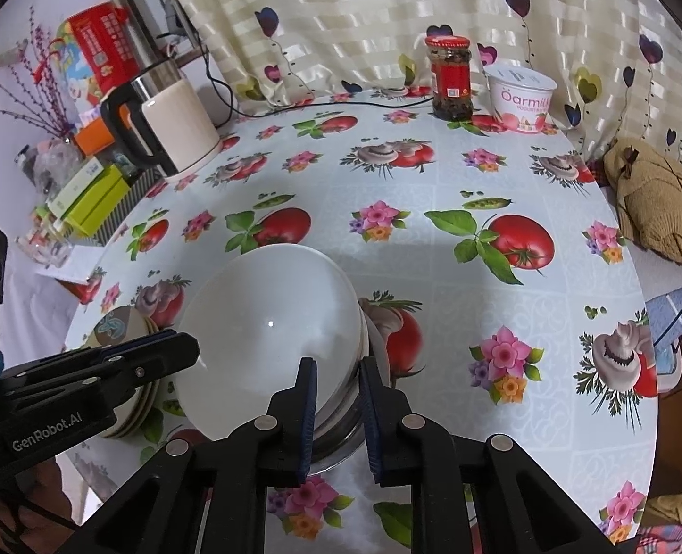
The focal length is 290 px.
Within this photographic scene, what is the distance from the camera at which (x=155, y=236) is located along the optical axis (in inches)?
14.95

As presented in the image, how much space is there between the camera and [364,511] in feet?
0.458

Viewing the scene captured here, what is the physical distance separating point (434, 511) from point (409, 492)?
0.435ft

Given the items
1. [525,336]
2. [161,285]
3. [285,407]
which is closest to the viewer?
[285,407]

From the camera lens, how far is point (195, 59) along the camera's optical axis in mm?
477

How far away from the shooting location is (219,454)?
0.063 m

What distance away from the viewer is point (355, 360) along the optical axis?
11.9cm

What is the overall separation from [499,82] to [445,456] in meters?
0.435

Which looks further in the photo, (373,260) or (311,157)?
(311,157)

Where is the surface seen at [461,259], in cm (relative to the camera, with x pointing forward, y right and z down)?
(23.1, 10.2, -1.6)

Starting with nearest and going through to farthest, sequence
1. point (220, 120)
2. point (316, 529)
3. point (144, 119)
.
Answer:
1. point (316, 529)
2. point (144, 119)
3. point (220, 120)

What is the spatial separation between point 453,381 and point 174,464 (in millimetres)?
173

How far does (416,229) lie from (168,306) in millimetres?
276

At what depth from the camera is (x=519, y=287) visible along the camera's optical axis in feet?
0.664

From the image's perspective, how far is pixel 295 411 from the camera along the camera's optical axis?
3.25 inches

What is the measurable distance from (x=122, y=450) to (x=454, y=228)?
39.8 cm

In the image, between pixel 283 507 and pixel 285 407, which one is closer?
pixel 285 407

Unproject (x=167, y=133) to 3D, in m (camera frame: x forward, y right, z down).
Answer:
(0.405, -0.305, -0.261)

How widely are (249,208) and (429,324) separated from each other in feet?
0.849

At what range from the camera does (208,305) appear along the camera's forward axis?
6.40 inches

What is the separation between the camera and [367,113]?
0.440 m

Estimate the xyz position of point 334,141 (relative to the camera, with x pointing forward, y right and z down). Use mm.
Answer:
(398, -8, -202)
